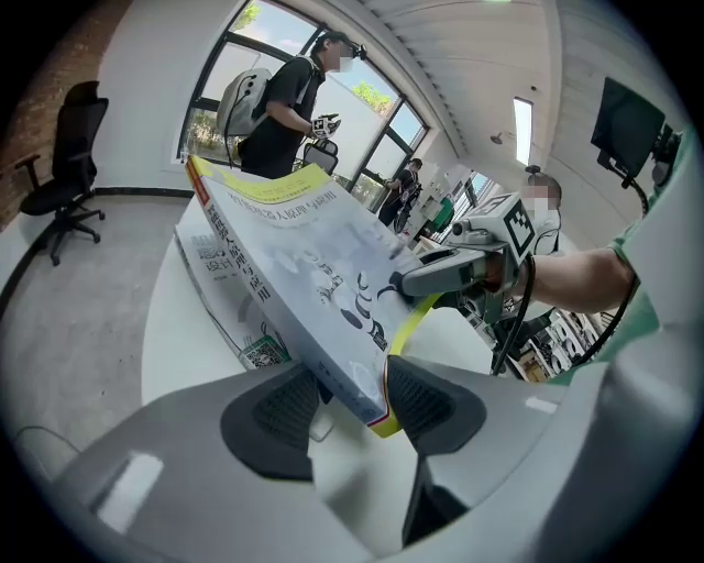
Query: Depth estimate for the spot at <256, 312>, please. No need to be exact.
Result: The distance from the camera to the spot at <256, 312> is 13 cm.
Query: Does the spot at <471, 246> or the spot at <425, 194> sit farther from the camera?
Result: Of the spot at <471, 246> and the spot at <425, 194>, the one sitting further away is the spot at <425, 194>.
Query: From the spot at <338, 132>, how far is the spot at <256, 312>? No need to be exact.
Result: The spot at <338, 132> and the spot at <256, 312> are 281 cm apart.
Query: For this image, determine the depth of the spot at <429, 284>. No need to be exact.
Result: From the lens, the spot at <429, 284> is about 16 cm away.
